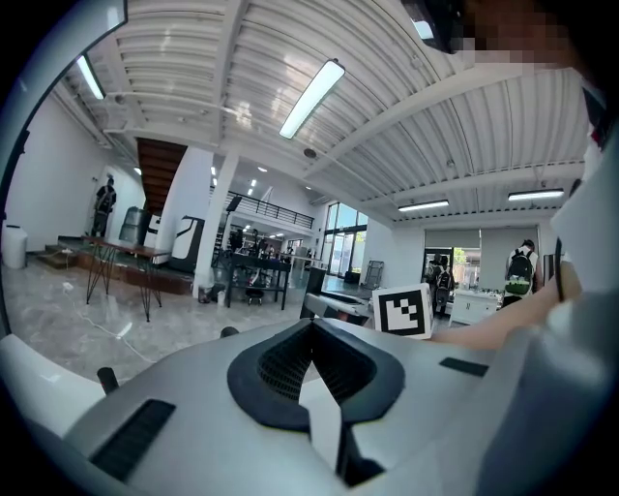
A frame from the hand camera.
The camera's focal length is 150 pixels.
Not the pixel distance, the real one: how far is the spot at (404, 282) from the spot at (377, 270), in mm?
1027 mm
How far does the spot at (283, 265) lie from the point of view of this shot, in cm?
255 cm
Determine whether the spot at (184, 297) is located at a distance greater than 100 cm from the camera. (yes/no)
Yes
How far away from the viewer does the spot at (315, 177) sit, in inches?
126 in
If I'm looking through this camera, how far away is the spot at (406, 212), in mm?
4050 mm
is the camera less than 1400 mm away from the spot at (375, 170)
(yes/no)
No
